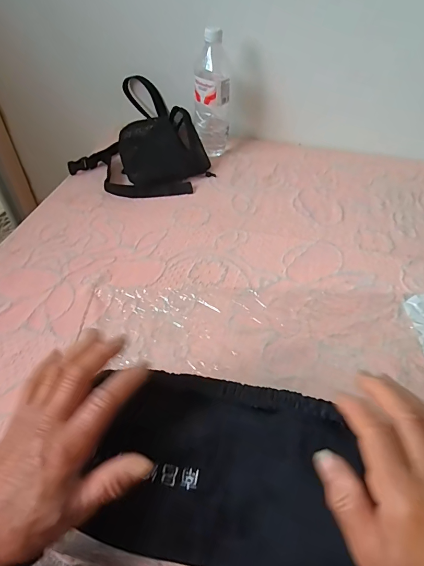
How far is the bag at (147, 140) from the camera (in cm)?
76.9
